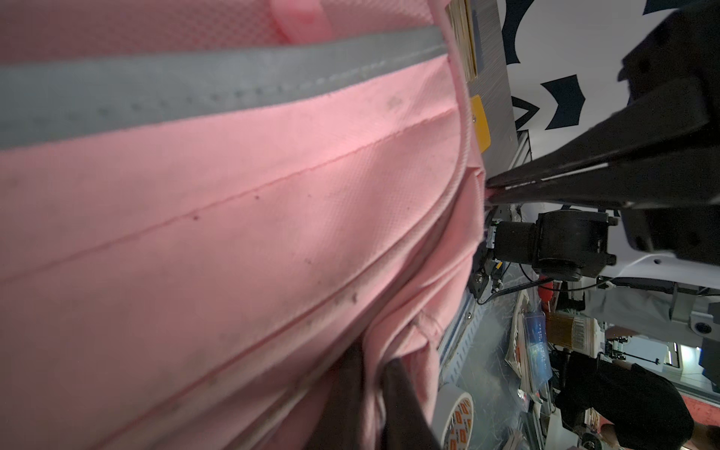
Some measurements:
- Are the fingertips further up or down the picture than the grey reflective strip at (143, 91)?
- down
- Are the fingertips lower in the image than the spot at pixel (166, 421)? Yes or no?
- no
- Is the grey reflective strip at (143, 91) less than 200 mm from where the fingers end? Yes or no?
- yes
